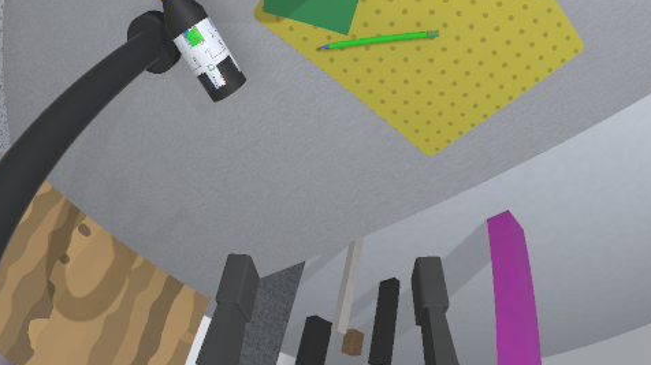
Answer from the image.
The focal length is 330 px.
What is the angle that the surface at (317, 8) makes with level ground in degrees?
13
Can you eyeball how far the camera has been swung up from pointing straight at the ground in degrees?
48
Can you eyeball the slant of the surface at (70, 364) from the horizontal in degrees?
90
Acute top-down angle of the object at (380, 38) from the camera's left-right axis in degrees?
16
